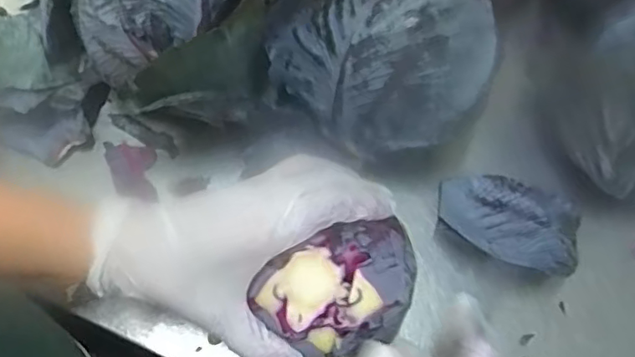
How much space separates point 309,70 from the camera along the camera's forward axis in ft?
1.353

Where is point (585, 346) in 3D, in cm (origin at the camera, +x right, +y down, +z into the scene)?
(18.6, 11.9, 42.8)

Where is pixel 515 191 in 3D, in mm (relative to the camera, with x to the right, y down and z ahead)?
(150, 11, 465)

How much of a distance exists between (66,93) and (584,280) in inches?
16.34

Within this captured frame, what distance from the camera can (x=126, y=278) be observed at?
29.9cm

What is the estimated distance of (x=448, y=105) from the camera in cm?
39.9

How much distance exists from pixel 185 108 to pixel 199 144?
83mm

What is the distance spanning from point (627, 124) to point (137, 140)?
355mm

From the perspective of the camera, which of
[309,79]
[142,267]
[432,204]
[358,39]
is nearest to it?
[142,267]

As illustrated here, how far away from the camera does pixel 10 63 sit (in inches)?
17.37

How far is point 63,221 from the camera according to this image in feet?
0.990

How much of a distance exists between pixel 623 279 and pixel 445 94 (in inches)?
7.83

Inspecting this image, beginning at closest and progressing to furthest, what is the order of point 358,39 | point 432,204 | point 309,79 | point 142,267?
1. point 142,267
2. point 358,39
3. point 309,79
4. point 432,204

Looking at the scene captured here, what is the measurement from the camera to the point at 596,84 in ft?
1.399

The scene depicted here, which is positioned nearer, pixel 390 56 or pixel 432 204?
pixel 390 56

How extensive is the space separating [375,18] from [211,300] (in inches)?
8.04

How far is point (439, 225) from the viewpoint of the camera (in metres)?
0.457

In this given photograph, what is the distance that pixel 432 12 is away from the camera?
0.375 meters

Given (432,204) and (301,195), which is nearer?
(301,195)

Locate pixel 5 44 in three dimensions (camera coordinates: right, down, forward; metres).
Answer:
(-0.256, -0.110, 0.450)

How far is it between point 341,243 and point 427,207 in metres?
0.156

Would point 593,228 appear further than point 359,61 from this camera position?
Yes

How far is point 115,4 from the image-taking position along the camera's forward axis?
371 mm
